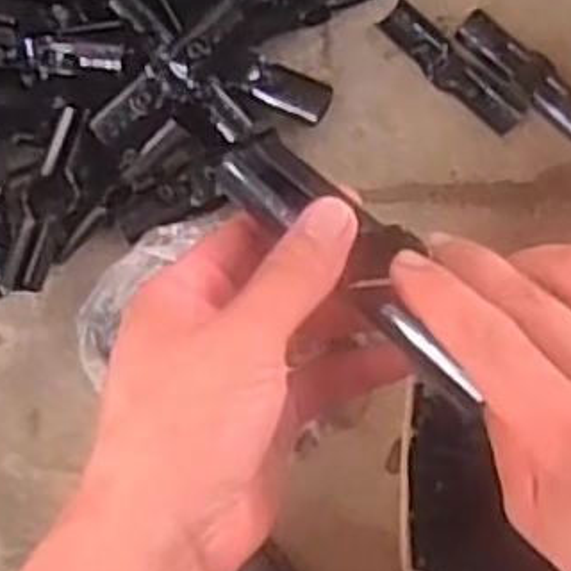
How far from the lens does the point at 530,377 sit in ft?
1.100

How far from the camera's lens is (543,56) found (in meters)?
0.782

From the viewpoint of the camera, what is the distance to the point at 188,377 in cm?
34.3

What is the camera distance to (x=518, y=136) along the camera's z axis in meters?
0.777

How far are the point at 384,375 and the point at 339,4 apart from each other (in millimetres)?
455

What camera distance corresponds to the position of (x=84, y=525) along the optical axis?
1.108ft

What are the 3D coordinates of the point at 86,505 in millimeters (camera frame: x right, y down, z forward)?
(-59, 66, 340)

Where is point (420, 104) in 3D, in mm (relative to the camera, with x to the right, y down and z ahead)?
(101, -137, 796)

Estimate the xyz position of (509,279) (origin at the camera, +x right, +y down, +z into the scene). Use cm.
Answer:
(7.7, -0.2, 36.4)

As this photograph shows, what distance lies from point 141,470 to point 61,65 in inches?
19.43

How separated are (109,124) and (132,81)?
0.034 m

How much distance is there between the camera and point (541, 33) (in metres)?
0.809

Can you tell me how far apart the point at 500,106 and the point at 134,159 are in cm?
26.8

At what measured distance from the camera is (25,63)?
0.774m

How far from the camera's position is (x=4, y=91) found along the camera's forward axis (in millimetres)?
782

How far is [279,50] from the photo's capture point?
0.818m

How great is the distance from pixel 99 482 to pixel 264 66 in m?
0.500
